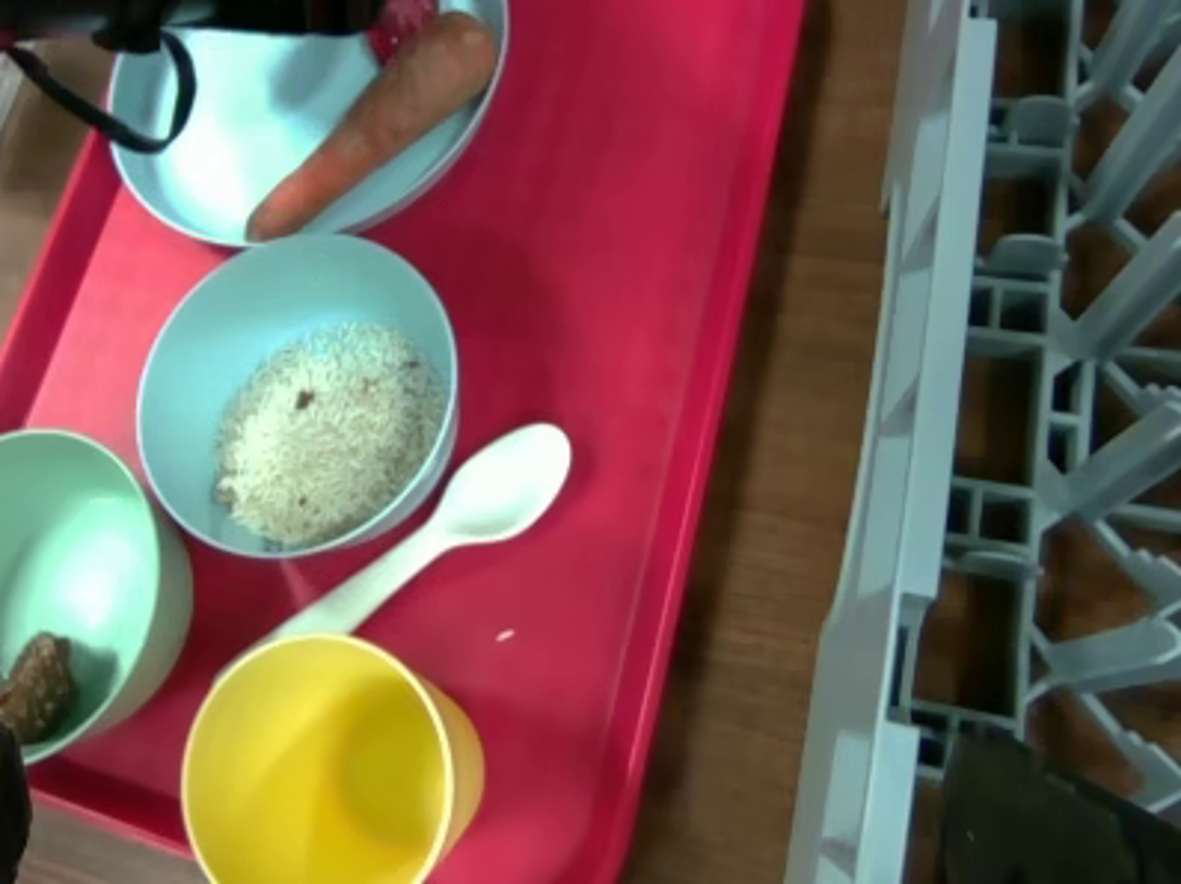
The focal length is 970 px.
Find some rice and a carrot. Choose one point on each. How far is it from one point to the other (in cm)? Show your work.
Rice: at (336, 410), depth: about 36.4 cm
Carrot: at (437, 75), depth: about 38.0 cm
Difference across the image: about 13.8 cm
Depth difference = 38.0 - 36.4 = 1.6 cm
Distance = sqrt(difference across the image^2 + depth difference^2) = sqrt(13.8^2 + 1.6^2) = 13.9 cm
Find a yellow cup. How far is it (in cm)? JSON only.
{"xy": [330, 760], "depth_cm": 32.2}
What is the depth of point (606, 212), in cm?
37.9
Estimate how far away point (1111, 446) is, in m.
0.26
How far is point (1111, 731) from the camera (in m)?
0.27
